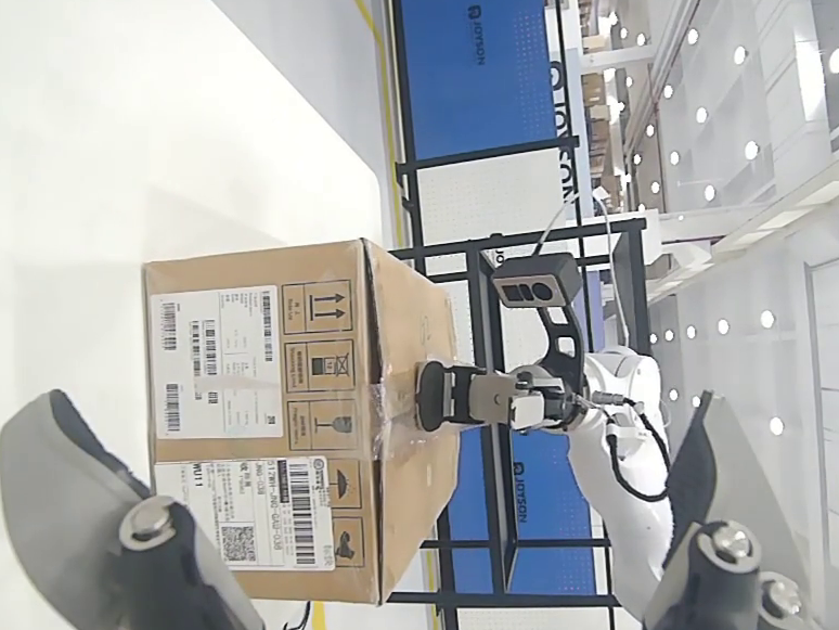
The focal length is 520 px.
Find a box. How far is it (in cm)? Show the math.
Location: (284, 360)
Edge pixels: (296, 248), (310, 599)
Span in pixels = √((310 − 296)² + (599 − 248)²) = 351 px
Real span ≈ 23.0 cm
Depth = focal length × real span ÷ span in pixels = 520 × 23.0 ÷ 351 = 34.1 cm
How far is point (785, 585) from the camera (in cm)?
8.0
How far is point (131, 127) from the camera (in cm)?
35.2
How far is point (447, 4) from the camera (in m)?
3.276
